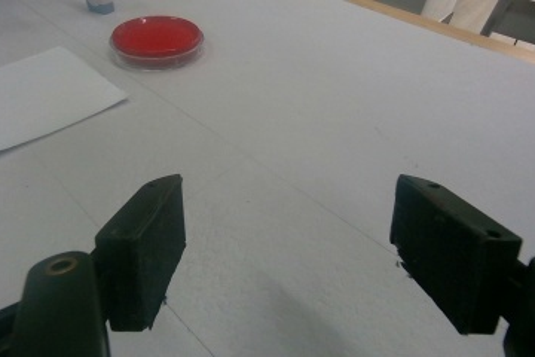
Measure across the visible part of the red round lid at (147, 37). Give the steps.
True size ≈ 7.6 cm
Edges: (112, 37), (202, 37)
Apparent size = 202 − 112 = 90 px
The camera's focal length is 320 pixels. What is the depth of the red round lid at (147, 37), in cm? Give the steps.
Depth = focal length × true size ÷ apparent size = 320 × 7.6 ÷ 90 = 27.0 cm
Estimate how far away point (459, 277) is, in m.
0.072
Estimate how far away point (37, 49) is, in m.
0.279
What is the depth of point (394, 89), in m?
0.268
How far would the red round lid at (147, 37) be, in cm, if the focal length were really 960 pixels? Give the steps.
Depth = focal length × true size ÷ apparent size = 960 × 7.6 ÷ 90 = 81.1 cm
